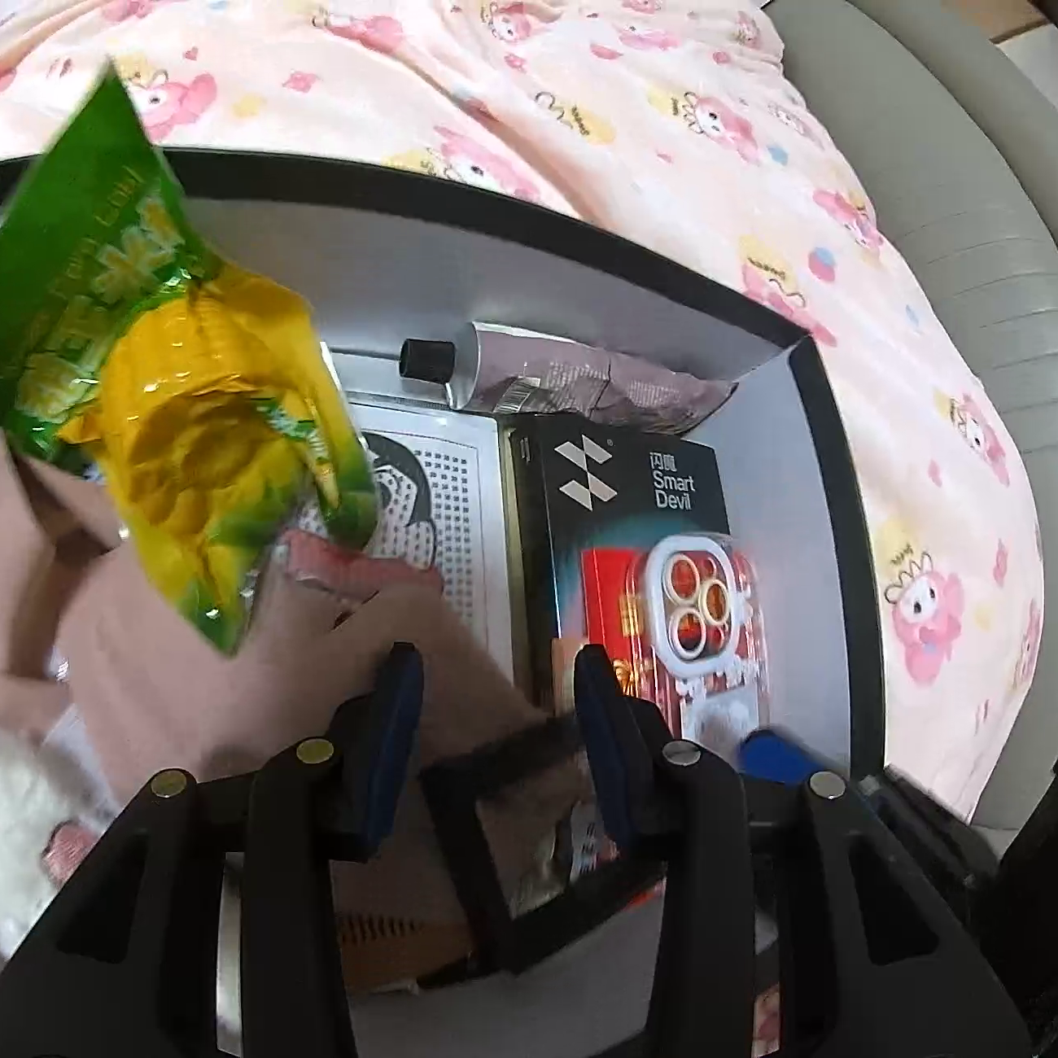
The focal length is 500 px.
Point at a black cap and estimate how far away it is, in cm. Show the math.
Pixel: (427, 361)
Opposite edges: (399, 355), (454, 364)
Apparent size = sqrt((454 - 399)**2 + (364 - 355)**2) = 56 px
Actual size ~ 1.8 cm
Depth = focal length * actual size / apparent size = 500 * 1.8 / 56 = 16.1 cm
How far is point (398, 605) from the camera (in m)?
0.135
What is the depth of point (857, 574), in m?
0.161
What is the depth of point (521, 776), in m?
0.134
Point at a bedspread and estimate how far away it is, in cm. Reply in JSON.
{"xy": [658, 123], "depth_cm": 28.0}
